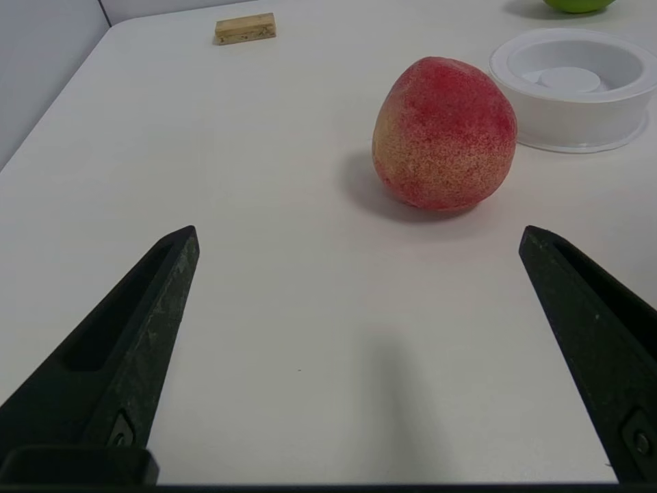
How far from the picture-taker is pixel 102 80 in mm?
461

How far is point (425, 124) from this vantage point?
22.7 centimetres

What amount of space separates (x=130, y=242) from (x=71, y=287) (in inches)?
1.68

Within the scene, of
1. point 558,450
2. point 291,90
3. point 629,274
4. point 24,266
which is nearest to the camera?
point 558,450

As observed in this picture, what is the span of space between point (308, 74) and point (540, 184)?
9.38 inches

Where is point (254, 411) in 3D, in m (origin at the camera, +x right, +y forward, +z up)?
(-0.032, 0.189, -0.071)

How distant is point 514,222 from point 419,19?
1.067 feet

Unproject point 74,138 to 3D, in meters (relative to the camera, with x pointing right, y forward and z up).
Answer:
(-0.220, 0.377, 0.093)

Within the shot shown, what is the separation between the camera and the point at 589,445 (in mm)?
166

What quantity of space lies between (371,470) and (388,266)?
0.104 m

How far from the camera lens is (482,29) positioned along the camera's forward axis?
0.440 meters

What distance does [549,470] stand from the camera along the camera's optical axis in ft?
0.531

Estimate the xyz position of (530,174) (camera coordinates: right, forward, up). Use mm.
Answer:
(127, 277, 45)

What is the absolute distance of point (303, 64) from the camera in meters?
0.430

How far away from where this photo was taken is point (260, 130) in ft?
1.152

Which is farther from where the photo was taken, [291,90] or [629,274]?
[291,90]

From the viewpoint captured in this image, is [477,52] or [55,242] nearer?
[55,242]

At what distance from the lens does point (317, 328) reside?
216 millimetres

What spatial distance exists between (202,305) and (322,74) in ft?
0.870

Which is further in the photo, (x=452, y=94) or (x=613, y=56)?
(x=613, y=56)

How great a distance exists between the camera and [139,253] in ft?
0.872

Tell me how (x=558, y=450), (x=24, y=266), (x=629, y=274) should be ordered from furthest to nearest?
(x=24, y=266)
(x=629, y=274)
(x=558, y=450)

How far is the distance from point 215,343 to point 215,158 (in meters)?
0.163
